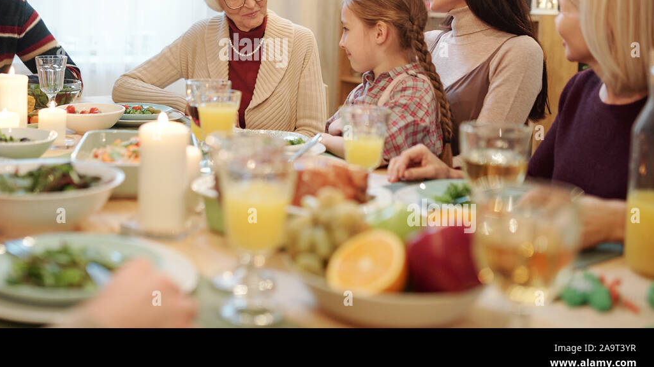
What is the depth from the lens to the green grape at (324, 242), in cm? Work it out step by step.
Edges: (325, 230), (325, 261)
Physical size parallel to the image plane ~ 4.3 cm
Size in the image = 261 - 230 = 31 px
Focal length ~ 700 px
Depth = focal length * physical size / size in the image = 700 * 4.3 / 31 = 97.1 cm
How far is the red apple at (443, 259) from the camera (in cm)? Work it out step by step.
Edges: (406, 259), (474, 259)
Physical size parallel to the image plane ~ 8.6 cm
Size in the image = 474 - 406 = 68 px
Depth = focal length * physical size / size in the image = 700 * 8.6 / 68 = 88.5 cm
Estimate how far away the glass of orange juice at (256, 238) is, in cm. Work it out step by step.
Edges: (253, 133), (258, 325)
Physical size parallel to the image plane ~ 25.6 cm
Size in the image = sqrt((258 - 253)**2 + (325 - 133)**2) = 192 px
Depth = focal length * physical size / size in the image = 700 * 25.6 / 192 = 93.3 cm
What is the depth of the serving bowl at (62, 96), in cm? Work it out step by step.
Edges: (27, 91), (80, 95)
Physical size parallel to the image plane ~ 18.4 cm
Size in the image = sqrt((80 - 27)**2 + (95 - 91)**2) = 53 px
Depth = focal length * physical size / size in the image = 700 * 18.4 / 53 = 243.0 cm
